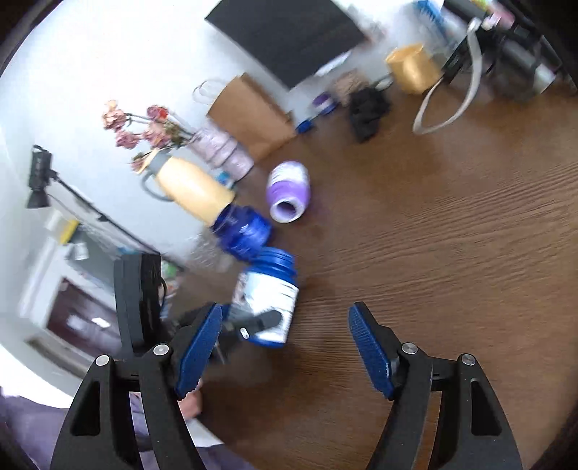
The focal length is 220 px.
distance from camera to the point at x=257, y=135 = 0.640 m
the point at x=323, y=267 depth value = 0.248 m
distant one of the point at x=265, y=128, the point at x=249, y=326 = the point at x=265, y=128
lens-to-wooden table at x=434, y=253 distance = 0.158 m
